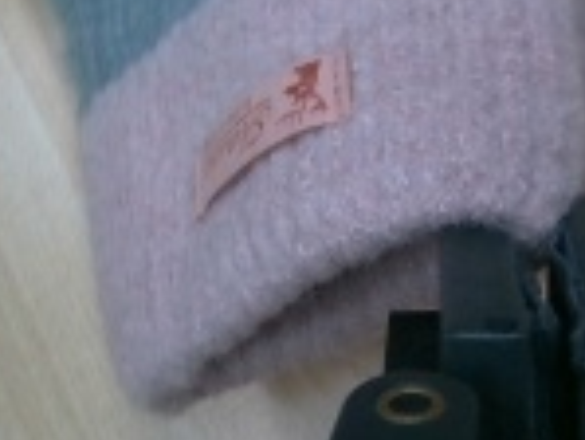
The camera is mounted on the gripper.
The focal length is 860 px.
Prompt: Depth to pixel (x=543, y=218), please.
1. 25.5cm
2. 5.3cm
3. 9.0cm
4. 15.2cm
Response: 3. 9.0cm

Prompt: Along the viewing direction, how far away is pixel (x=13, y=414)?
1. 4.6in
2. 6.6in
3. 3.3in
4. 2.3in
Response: 2. 6.6in

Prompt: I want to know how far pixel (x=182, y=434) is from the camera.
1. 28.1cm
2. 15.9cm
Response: 2. 15.9cm

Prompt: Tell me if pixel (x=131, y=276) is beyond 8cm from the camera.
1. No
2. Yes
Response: 2. Yes

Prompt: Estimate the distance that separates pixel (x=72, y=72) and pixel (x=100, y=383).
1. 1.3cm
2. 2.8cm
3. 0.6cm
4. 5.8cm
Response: 4. 5.8cm

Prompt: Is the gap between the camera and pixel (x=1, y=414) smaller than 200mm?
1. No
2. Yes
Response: 2. Yes

